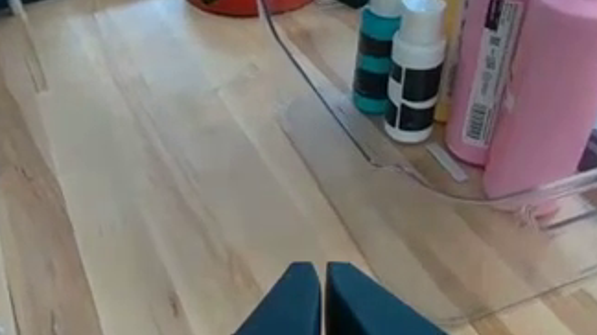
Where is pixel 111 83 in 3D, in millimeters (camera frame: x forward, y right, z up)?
(493, -158, 71)

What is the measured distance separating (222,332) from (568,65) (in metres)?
0.228

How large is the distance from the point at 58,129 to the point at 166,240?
0.498 ft

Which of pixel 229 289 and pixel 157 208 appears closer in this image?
pixel 229 289

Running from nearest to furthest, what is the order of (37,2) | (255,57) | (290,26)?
1. (255,57)
2. (290,26)
3. (37,2)

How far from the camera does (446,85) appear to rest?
416 mm

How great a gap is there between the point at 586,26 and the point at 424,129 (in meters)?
0.147

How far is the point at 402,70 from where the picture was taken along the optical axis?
39.8 cm

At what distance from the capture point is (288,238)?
0.365m

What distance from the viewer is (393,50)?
40.4cm

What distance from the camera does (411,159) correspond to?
419 mm

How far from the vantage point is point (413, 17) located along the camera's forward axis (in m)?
0.375

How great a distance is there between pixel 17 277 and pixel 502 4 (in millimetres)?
321

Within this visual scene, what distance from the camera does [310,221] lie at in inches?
14.79

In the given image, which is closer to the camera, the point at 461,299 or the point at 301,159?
the point at 461,299

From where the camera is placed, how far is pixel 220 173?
40.9cm

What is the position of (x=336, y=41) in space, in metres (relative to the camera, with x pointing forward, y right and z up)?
(0.539, 0.033, 0.113)

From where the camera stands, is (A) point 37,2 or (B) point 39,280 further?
(A) point 37,2

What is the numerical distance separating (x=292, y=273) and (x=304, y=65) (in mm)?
428

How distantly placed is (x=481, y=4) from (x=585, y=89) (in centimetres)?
7.6

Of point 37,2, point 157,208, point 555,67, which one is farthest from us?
point 37,2

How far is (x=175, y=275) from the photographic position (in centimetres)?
34.3

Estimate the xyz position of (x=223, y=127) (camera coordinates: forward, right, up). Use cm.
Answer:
(44.7, -5.7, 3.0)
